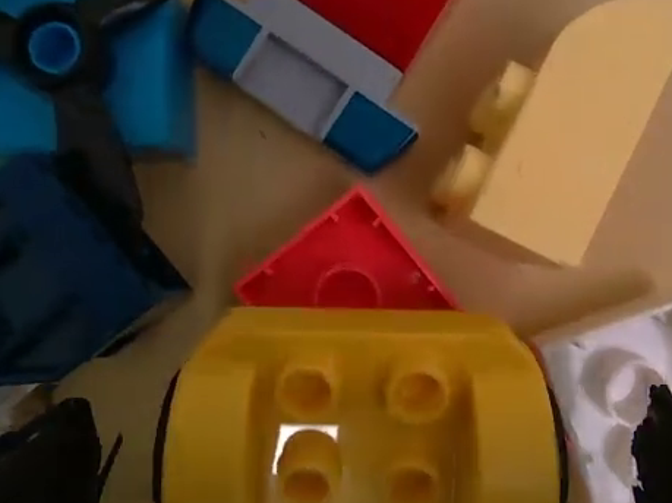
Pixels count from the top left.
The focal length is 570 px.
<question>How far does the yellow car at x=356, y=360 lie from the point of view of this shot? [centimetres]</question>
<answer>8.7 centimetres, roughly.</answer>
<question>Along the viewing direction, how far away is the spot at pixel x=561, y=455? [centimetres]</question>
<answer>Depth: 8.5 centimetres.</answer>
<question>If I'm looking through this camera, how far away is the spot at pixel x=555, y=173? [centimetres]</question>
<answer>Somewhere near 9.1 centimetres.</answer>
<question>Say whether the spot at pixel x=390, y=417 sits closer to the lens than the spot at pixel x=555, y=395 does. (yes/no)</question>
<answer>yes</answer>
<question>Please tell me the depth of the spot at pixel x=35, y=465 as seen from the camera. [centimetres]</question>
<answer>8.0 centimetres.</answer>
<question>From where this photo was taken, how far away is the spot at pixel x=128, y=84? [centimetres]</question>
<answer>10.3 centimetres, roughly.</answer>
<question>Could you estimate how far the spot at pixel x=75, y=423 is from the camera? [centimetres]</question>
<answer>Close to 9.1 centimetres.</answer>
